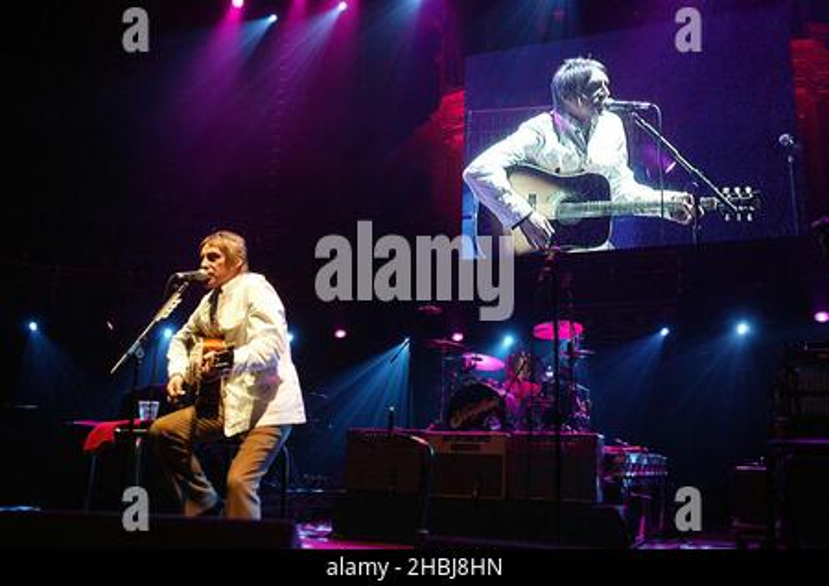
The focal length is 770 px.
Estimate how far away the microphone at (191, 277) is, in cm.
483.2
